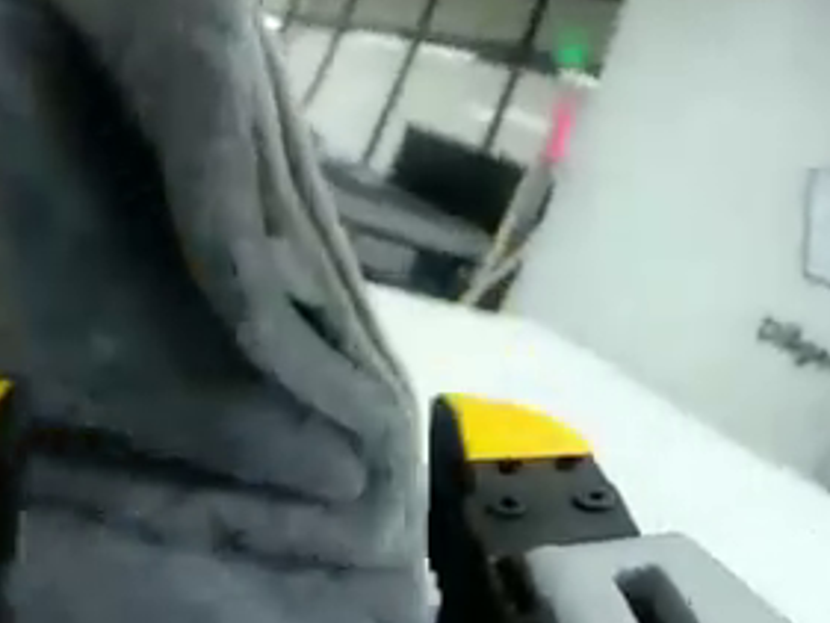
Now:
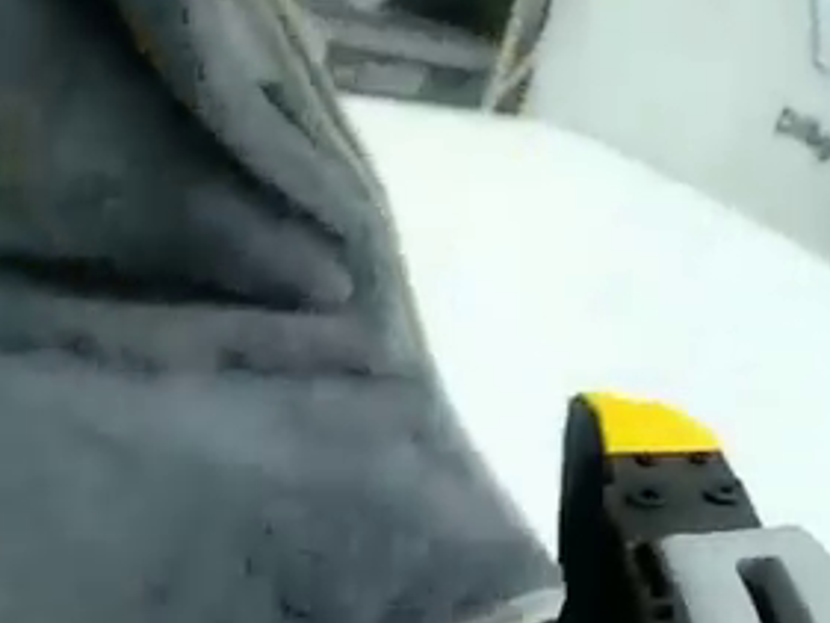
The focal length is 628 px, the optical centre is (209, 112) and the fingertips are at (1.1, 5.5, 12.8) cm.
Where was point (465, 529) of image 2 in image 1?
out of view
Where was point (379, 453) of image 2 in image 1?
out of view
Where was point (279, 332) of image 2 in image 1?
[279, 520]
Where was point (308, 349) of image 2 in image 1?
[304, 539]
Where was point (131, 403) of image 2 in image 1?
[132, 566]
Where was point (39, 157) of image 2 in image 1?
[56, 324]
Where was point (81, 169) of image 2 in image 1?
[98, 344]
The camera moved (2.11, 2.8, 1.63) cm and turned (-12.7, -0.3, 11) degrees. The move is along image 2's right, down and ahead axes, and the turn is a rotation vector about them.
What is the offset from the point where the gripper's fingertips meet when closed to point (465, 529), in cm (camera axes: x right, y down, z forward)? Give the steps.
Same point in image 1: out of view, so can't triangulate
Estimated depth ≈ 12.5 cm
Right of the camera ≈ 6.6 cm
Down from the camera ≈ 10.7 cm
Offset = (right, down, depth) - fingertips = (6.6, 10.7, 12.5) - (1.1, 5.5, 12.8) = (5.5, 5.2, -0.3) cm
Is that point where the fingertips would close? no
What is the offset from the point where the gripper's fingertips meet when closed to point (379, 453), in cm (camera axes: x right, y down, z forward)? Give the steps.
Same point in image 1: out of view, so can't triangulate
Estimated depth ≈ 15.0 cm
Right of the camera ≈ 4.7 cm
Down from the camera ≈ 9.4 cm
Offset = (right, down, depth) - fingertips = (4.7, 9.4, 15.0) - (1.1, 5.5, 12.8) = (3.6, 3.9, 2.2) cm
Is that point where the fingertips would close? no
